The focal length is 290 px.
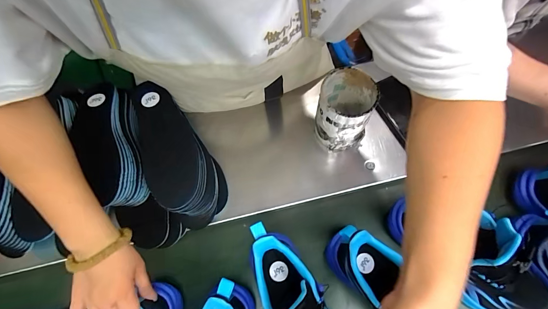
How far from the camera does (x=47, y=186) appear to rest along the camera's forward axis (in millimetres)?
300

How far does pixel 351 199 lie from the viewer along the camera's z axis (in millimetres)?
500

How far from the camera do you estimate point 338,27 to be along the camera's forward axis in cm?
29.0

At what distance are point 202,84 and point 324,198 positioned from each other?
308 millimetres

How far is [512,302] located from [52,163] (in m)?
0.581

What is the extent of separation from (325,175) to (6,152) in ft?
1.821

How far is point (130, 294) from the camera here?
334mm

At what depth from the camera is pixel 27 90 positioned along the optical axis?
25.7 centimetres

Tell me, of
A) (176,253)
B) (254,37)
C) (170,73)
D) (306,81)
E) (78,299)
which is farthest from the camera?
(306,81)

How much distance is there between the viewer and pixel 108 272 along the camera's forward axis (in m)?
0.337

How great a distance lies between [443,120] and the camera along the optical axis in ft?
0.766

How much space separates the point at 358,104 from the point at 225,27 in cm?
30.4

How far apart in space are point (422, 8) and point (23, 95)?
1.123 ft

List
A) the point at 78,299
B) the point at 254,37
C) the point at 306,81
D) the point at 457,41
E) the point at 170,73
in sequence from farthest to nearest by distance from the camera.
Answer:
the point at 306,81
the point at 78,299
the point at 170,73
the point at 254,37
the point at 457,41

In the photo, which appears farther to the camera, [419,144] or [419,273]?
[419,144]

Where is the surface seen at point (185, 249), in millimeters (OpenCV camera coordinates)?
(-140, 151, 464)

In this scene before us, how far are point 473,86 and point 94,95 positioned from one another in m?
0.494

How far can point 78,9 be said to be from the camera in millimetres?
221

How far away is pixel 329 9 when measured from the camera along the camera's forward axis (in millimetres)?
243

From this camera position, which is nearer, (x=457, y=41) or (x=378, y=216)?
(x=457, y=41)

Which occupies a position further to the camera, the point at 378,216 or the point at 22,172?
the point at 378,216

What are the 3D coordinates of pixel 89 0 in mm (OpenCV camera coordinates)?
(-138, -116, 213)

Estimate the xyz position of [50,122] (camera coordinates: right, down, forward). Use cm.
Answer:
(-23.7, -3.4, 30.4)
